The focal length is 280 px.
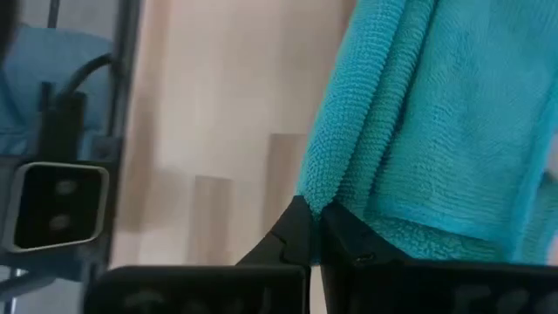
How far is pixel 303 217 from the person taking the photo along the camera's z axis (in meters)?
0.084

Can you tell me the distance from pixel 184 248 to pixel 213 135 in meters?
0.065

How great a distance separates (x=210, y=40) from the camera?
16.3 cm

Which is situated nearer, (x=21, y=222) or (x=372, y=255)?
(x=372, y=255)

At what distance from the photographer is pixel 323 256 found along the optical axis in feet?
0.267

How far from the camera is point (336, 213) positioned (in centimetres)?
8.8

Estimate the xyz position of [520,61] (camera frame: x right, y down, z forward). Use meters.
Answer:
(0.095, -0.038, 0.111)

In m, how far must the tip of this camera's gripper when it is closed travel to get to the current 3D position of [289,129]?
0.048

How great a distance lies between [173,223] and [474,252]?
146mm

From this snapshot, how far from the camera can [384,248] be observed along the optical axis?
66 millimetres

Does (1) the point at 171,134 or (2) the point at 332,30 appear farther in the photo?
(1) the point at 171,134

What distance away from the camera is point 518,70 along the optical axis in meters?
0.110

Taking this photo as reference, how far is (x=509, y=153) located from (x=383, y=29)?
6.8 centimetres

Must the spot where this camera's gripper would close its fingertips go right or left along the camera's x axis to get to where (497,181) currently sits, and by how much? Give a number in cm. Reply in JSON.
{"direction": "right", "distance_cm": 7.3}

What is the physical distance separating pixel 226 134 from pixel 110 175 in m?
0.075

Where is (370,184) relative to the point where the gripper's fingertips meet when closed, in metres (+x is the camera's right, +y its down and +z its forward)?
(0.025, -0.008, 0.000)

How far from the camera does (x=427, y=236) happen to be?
106mm

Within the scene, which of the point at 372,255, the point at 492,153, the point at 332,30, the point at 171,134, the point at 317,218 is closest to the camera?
the point at 372,255

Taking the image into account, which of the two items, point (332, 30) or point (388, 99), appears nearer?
point (388, 99)

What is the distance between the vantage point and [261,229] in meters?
0.144

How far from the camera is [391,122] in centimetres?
10.9

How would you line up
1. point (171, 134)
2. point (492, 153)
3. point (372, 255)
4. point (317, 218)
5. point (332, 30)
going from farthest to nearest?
point (171, 134)
point (332, 30)
point (492, 153)
point (317, 218)
point (372, 255)

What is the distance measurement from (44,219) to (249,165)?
0.316ft

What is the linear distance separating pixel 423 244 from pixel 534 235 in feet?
0.138

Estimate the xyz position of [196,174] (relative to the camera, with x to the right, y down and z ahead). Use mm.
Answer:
(-47, 9, 160)

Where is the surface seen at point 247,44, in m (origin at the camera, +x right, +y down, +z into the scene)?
(-0.017, -0.062, 0.154)

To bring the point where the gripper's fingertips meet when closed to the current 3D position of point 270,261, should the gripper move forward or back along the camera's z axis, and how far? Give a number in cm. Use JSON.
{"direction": "back", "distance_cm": 5.0}
